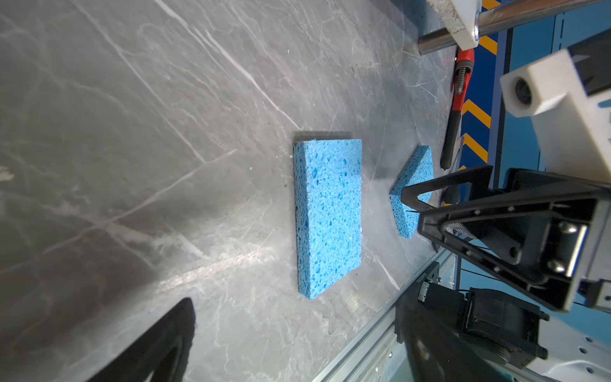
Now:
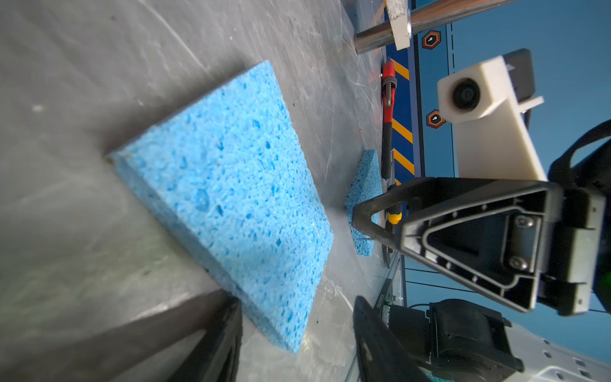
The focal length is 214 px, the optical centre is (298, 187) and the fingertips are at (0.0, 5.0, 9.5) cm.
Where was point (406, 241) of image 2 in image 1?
[426, 228]
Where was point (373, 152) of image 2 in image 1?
[427, 149]
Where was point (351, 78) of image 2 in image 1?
[410, 82]
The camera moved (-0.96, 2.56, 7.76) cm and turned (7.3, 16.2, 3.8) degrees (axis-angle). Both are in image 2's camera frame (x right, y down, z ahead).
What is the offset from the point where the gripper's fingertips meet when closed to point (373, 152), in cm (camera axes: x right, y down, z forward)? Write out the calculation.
In image 1: (427, 149)
Lens distortion: small
Corrected for the turn = (427, 149) rotated by (-7.3, -16.2, -3.8) degrees = (352, 174)
Shift in y = 174 - 152 = 22 px
Pixels from centre = 174 - 187 = -13 px
Depth = (focal length * move down - pixels from centre * move ahead) / shift = (214 * 2.56 - (-13) * 7.76) / 22 = (547.84 - (-100.88)) / 22 = 648.72 / 22 = 29.5 cm
Right of the camera: about 10.4 cm
Down from the camera: about -4.5 cm
Offset = (right, down, depth) - fingertips = (10.4, -4.5, 29.5) - (0.0, 5.0, 9.5) = (10.4, -9.5, 20.0) cm
Between the fingers? no
